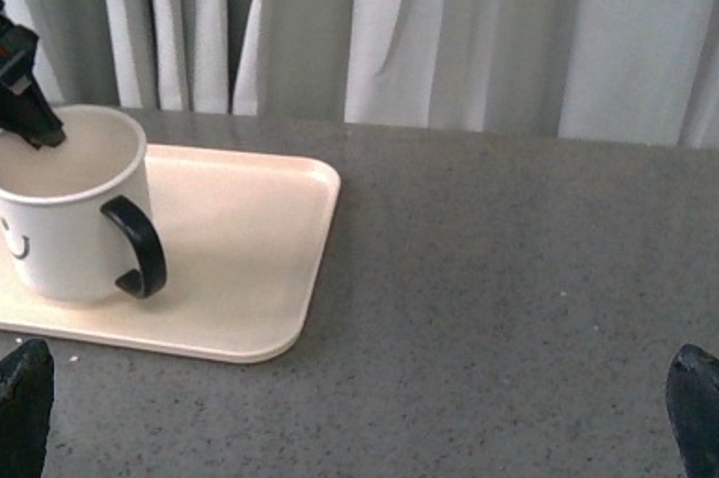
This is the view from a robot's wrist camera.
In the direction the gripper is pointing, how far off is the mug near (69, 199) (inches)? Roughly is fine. 11 inches
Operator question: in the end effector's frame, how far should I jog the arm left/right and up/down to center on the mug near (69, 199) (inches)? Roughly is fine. left by 5 inches, down by 5 inches
